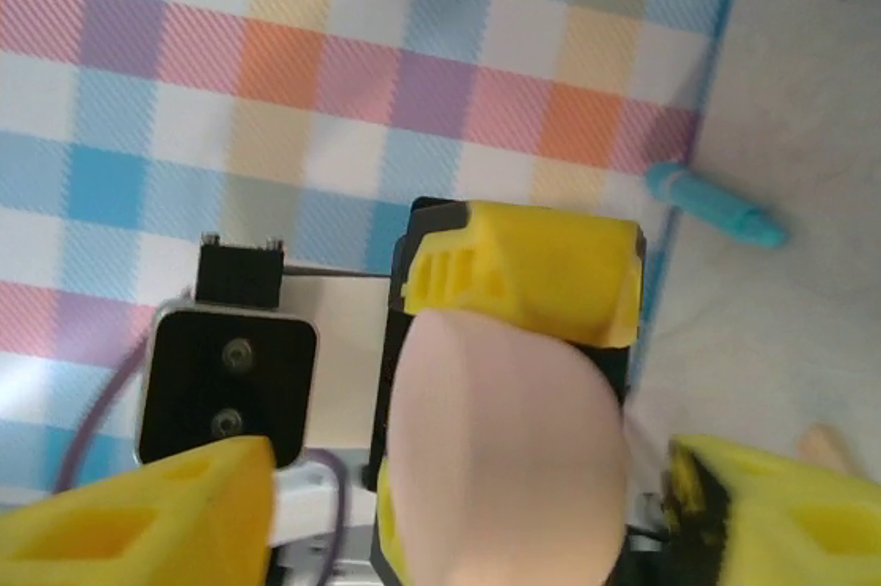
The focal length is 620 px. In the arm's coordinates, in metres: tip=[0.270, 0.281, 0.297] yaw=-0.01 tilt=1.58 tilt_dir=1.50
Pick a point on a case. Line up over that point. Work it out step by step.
Case: pixel (506, 471)
Going straight down, the gripper lands at: (468, 468)
Offset right in the picture ≈ 0.013 m
Offset up in the picture ≈ -0.014 m
Picture right, in the arm's axes = (cos(yaw), sin(yaw)) = (cos(-0.01), sin(-0.01)) = (1.000, -0.010)
Picture up, in the arm's axes = (-sin(yaw), cos(yaw)) = (0.010, 1.000)
Move = offset right × picture right + offset up × picture up = 0.013 × (1.000, -0.010) + (-0.014) × (0.010, 1.000) = (0.013, -0.014) m
New position = tip + move = (0.270, 0.281) + (0.013, -0.014) = (0.283, 0.267) m
Length of the move = √(0.013² + (-0.014)²) = 0.019 m
Lined up to begin with (within 0.02 m)? 0.019 < 0.02, so yes
